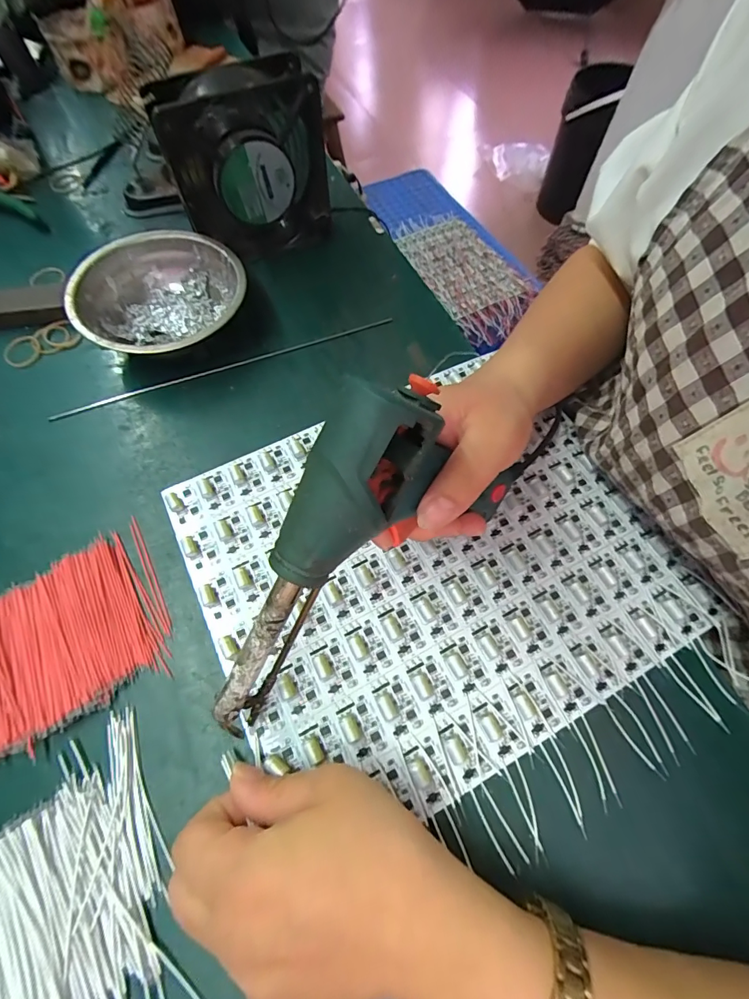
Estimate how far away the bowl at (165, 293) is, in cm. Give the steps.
Edge pixels: (63, 291), (246, 291)
Physical size ~ 14.4 cm
Size in the image = 246 - 63 = 183 px
Focal length ~ 420 px
Depth = focal length * physical size / size in the image = 420 * 14.4 / 183 = 33.0 cm
